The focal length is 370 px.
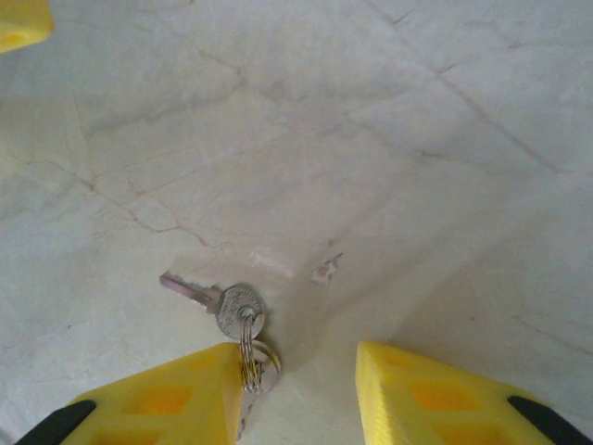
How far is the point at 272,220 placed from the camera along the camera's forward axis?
0.099 metres

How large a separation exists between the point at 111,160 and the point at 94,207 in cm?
2.0

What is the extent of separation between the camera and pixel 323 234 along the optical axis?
93 mm

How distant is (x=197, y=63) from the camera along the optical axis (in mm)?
101

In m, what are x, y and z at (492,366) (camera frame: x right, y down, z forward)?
(0.045, 0.032, 0.081)

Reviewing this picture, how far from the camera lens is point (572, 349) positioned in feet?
0.243

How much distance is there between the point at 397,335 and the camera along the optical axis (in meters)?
0.089

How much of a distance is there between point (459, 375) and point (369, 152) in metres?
0.050

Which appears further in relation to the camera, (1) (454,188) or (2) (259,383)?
(2) (259,383)

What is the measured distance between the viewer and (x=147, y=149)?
0.113 metres

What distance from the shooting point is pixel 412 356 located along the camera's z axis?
0.079 meters

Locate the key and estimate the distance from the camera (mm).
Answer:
(222, 302), 111 mm

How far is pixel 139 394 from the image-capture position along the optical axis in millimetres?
69

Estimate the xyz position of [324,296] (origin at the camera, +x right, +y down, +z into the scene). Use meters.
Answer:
(0.009, 0.019, 0.096)

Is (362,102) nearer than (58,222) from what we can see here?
Yes

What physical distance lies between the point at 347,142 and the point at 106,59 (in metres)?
0.084

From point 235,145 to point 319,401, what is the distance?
0.247ft

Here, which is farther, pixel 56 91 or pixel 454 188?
pixel 56 91

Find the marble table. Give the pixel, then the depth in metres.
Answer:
[417, 139], 0.080 metres
